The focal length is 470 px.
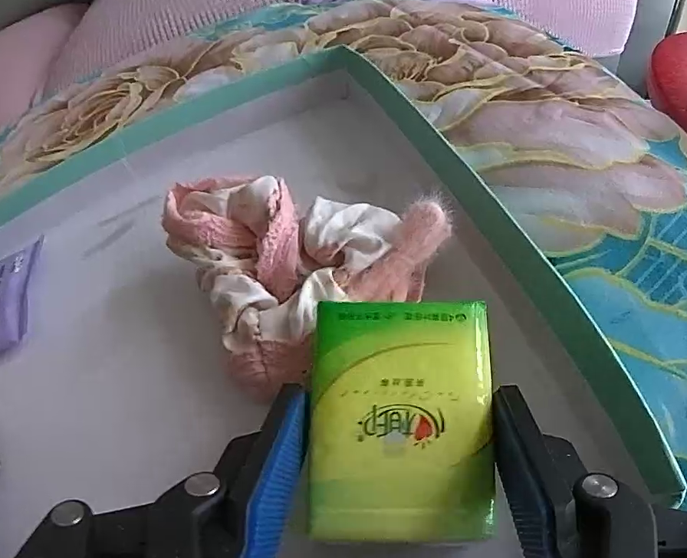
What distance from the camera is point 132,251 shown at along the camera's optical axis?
19.7 cm

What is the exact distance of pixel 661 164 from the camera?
0.529ft

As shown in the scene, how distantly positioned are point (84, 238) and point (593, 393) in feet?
0.735

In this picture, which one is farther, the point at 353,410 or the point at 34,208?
the point at 34,208

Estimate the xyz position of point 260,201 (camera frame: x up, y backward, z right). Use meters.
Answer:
(0.025, -0.152, -0.028)

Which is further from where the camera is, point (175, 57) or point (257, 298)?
point (175, 57)

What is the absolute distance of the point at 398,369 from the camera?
0.110 metres

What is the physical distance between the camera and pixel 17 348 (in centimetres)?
17.8

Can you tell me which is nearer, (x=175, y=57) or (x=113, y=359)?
(x=113, y=359)

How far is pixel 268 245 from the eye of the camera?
0.476ft

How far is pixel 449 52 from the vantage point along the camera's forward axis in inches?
9.79

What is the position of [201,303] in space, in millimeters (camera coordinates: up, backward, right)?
(-10, -174, -54)

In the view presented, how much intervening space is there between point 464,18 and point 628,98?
0.431 ft

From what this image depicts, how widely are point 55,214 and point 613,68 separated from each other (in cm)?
74.6

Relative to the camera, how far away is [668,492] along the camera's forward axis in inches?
3.50

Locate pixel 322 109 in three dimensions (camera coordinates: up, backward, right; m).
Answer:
(0.085, -0.227, -0.012)

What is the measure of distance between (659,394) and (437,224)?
8.9 centimetres

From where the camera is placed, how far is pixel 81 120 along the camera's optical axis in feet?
0.965

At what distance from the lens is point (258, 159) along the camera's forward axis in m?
0.216

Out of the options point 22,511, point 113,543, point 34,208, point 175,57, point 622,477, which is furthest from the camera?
point 175,57

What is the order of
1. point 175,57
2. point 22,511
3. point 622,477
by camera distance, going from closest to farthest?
point 622,477 < point 22,511 < point 175,57

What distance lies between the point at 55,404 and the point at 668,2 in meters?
0.905

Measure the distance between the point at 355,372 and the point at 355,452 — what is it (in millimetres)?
20
